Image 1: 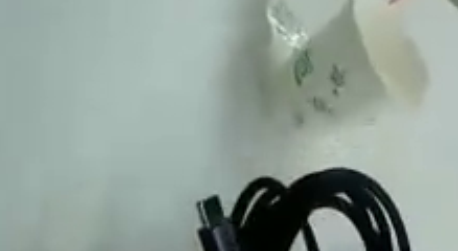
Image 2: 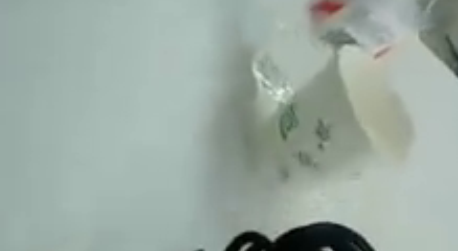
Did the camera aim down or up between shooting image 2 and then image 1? Down.
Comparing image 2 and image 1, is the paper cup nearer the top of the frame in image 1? Yes.
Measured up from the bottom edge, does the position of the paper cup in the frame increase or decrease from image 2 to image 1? Increase.
